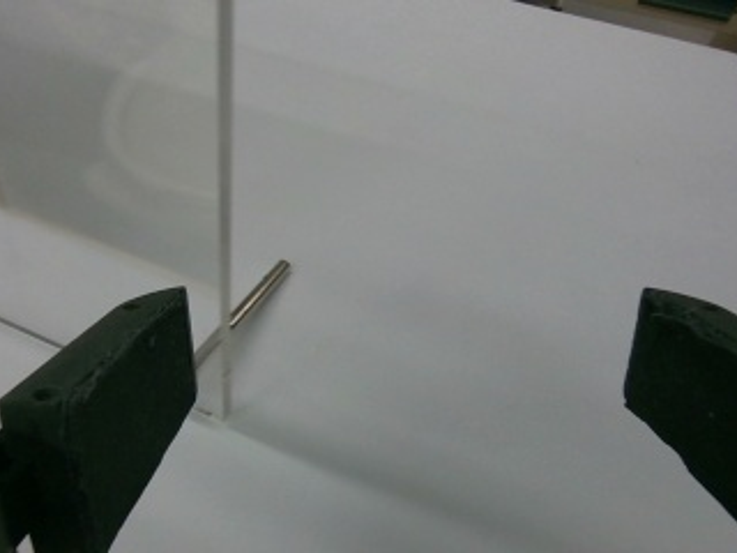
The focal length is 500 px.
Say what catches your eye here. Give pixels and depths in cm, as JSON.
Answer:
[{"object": "pin", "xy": [256, 298], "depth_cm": 19.6}]

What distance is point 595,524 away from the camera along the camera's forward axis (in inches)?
5.95

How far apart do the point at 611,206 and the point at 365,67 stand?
0.582 feet

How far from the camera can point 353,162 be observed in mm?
260

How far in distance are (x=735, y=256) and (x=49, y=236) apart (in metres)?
0.311

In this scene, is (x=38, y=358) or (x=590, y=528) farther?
(x=38, y=358)

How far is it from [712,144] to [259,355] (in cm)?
30.1

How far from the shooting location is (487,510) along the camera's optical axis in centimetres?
15.1

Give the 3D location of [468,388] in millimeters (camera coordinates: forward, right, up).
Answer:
(178, 36, -40)

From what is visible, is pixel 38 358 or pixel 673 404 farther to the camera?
pixel 38 358

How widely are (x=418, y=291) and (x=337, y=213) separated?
0.185 feet

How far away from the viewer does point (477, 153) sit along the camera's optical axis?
0.276 metres

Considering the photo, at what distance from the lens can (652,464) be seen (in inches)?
6.51

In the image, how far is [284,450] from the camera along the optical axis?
158 millimetres

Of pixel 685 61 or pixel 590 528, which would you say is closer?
pixel 590 528

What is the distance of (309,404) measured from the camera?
0.553 feet

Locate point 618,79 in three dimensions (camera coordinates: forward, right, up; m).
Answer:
(0.349, 0.175, 0.138)

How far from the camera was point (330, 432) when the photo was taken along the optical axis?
16.3cm
